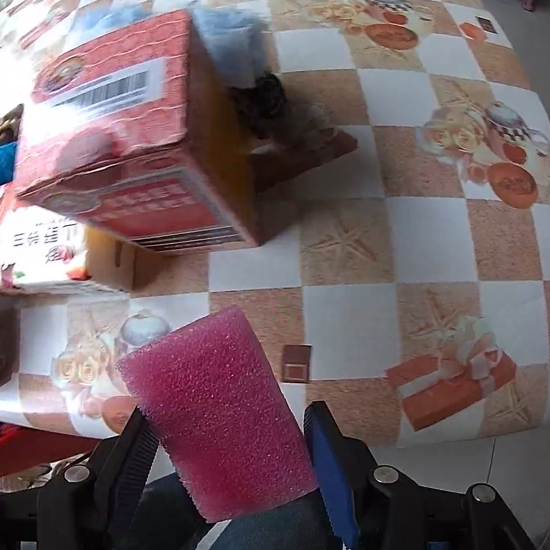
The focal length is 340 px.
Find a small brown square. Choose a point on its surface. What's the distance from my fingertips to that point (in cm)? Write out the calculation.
Where the fingertips would meet: at (234, 414), depth: about 12.9 cm
Small brown square: at (296, 364), depth: about 22.6 cm
Forward = object depth - fingertip depth = 22.6 - 12.9 = 9.7 cm
Right of the fingertips: about 4.2 cm
Down from the fingertips: about -0.7 cm
Distance = sqrt(forward^2 + right^2 + down^2) = sqrt(9.7^2 + 4.2^2 + (-0.7)^2) = 10.6 cm
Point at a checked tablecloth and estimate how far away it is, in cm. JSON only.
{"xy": [423, 252], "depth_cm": 21.0}
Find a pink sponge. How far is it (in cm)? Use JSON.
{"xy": [214, 413], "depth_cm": 10.4}
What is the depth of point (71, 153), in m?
0.103
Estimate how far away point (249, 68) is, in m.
0.143
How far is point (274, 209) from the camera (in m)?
0.236
